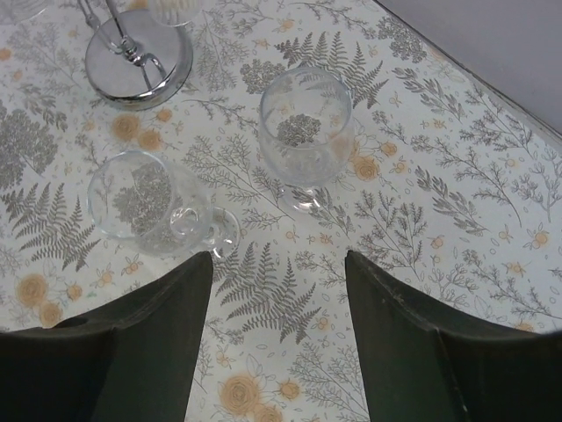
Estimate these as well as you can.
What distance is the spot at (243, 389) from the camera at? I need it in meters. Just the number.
0.385
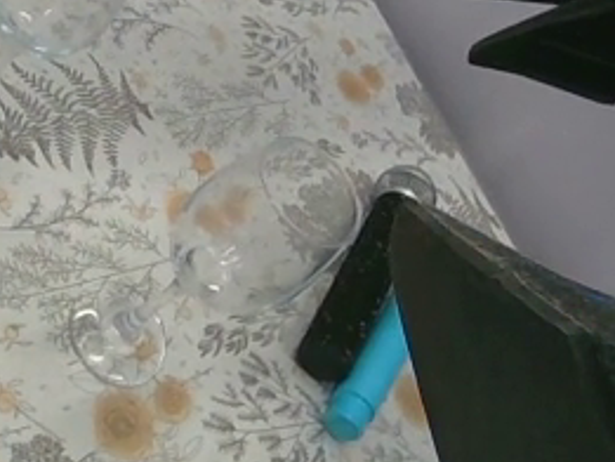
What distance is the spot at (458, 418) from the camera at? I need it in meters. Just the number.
0.131
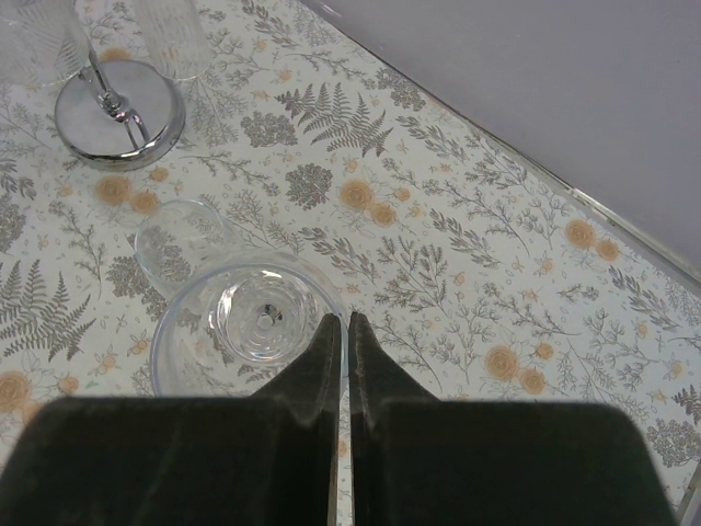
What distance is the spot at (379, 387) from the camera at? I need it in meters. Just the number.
0.083
